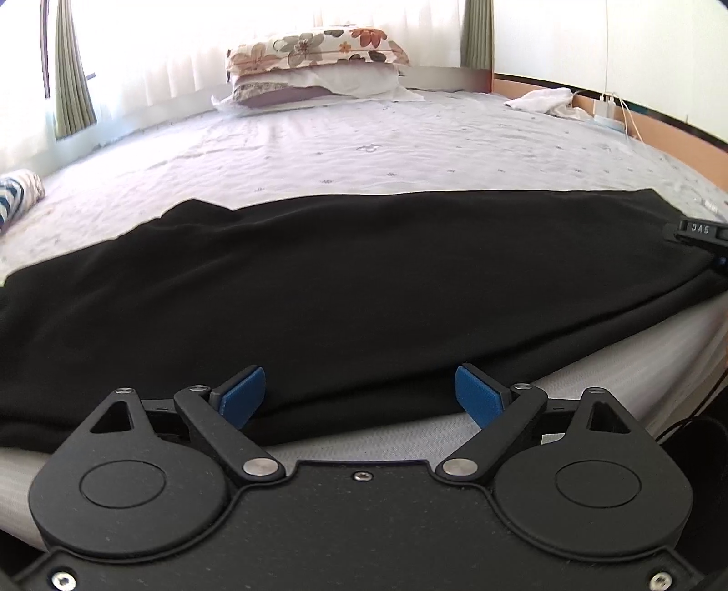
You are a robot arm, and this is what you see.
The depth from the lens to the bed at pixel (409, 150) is 54 cm.
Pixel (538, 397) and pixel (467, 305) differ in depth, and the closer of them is pixel (538, 397).
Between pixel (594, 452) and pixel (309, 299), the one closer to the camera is pixel (594, 452).
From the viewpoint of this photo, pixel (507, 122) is 82 cm away.
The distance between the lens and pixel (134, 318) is 20 cm.
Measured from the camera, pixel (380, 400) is 16 cm away.
